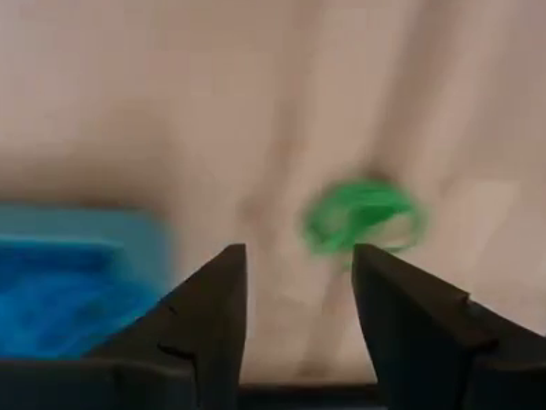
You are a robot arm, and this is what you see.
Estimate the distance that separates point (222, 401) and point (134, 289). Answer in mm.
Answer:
approx. 160 mm
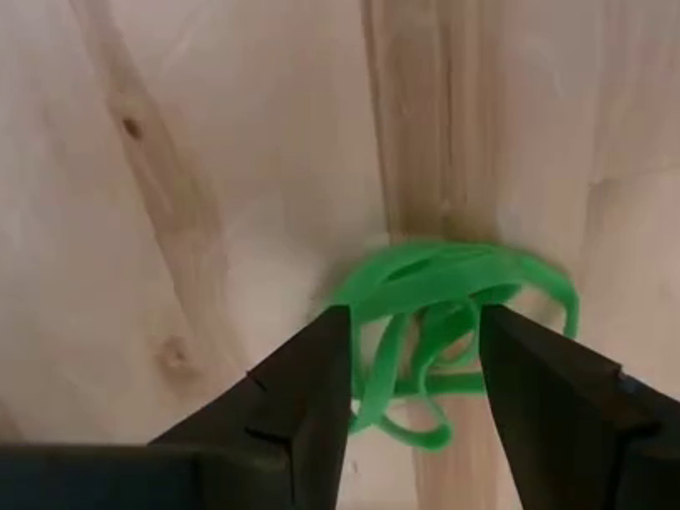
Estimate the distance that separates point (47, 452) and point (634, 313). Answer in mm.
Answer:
approx. 139 mm
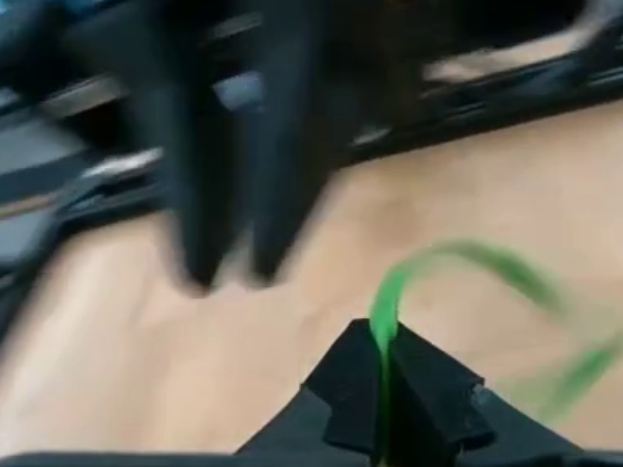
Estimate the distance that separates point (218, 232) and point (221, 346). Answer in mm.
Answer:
approx. 247 mm
